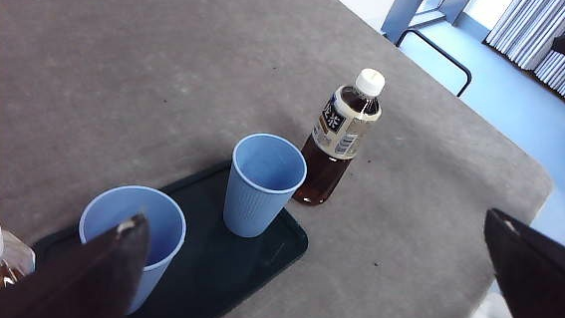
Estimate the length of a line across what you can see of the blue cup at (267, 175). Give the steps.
Real span ~ 12.4 cm
Edges: (257, 235), (274, 136)
Span in pixels = sqrt((274 - 257)**2 + (235 - 136)**2) = 100 px
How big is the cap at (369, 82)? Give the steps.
Real span ~ 3.1 cm
Edges: (357, 76), (381, 88)
Span in pixels = sqrt((381 - 357)**2 + (88 - 76)**2) = 27 px
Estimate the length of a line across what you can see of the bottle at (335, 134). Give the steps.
Real span ~ 6.1 cm
Edges: (316, 123), (357, 148)
Span in pixels = sqrt((357 - 316)**2 + (148 - 123)**2) = 48 px
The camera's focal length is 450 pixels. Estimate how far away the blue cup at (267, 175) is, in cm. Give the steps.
Depth = focal length * real span / span in pixels = 450 * 12.4 / 100 = 55.8 cm
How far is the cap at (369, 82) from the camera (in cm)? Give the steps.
Depth = focal length * real span / span in pixels = 450 * 3.1 / 27 = 51.7 cm
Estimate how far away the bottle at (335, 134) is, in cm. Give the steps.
Depth = focal length * real span / span in pixels = 450 * 6.1 / 48 = 57.2 cm
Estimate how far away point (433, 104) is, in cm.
97.7
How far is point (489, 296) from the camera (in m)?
0.638
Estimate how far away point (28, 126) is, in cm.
55.4
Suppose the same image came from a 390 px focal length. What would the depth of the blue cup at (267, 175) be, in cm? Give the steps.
Depth = focal length * real span / span in pixels = 390 * 12.4 / 100 = 48.4 cm
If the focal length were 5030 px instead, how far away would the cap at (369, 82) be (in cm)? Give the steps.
Depth = focal length * real span / span in pixels = 5030 * 3.1 / 27 = 577.5 cm
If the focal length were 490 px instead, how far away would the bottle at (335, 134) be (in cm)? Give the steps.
Depth = focal length * real span / span in pixels = 490 * 6.1 / 48 = 62.3 cm
